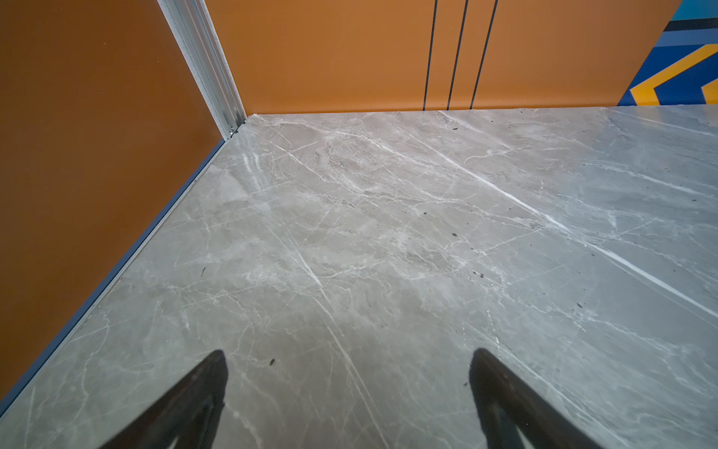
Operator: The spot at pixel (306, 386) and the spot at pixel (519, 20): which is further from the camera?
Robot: The spot at pixel (519, 20)
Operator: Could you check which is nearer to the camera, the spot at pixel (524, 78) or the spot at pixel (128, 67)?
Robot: The spot at pixel (128, 67)
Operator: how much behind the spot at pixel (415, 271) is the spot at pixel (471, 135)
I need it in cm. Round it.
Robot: 12 centimeters
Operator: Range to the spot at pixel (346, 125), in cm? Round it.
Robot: 37 centimeters
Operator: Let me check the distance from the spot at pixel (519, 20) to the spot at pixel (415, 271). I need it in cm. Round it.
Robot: 35 centimeters
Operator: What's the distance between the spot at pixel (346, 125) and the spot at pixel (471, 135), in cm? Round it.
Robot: 17 centimeters
